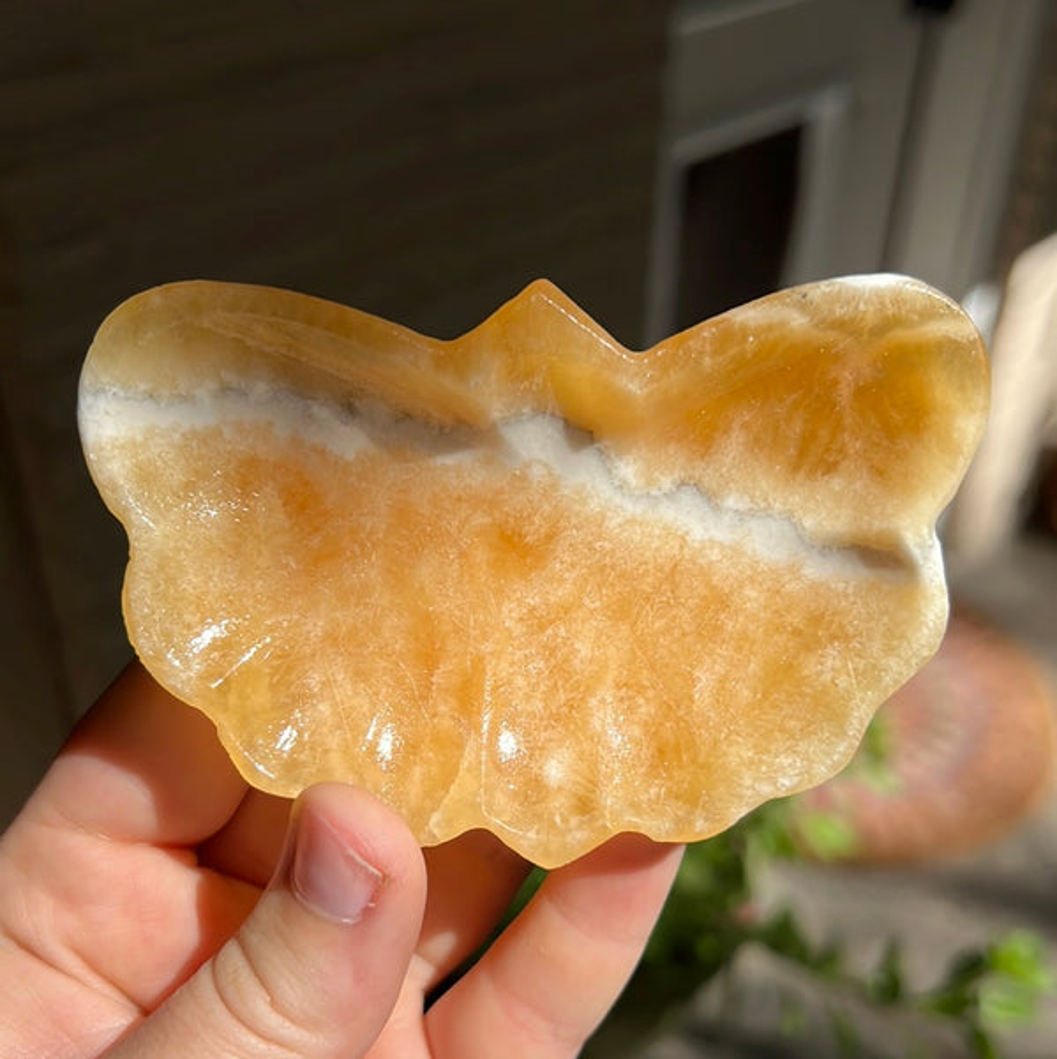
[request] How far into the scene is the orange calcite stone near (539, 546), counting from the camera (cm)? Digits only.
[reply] 22.8
